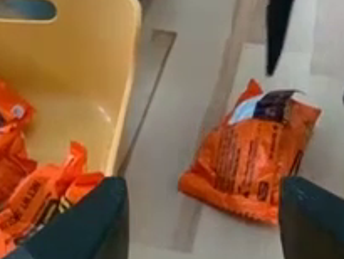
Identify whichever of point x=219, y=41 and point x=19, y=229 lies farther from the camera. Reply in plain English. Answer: Looks like point x=219, y=41.
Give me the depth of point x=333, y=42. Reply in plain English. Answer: Point x=333, y=42 sits about 35.3cm away.
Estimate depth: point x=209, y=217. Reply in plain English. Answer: That's 26.8cm.
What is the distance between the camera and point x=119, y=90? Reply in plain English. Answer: 28.7cm from the camera.
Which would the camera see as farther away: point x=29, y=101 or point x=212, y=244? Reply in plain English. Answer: Point x=29, y=101, it's more distant.
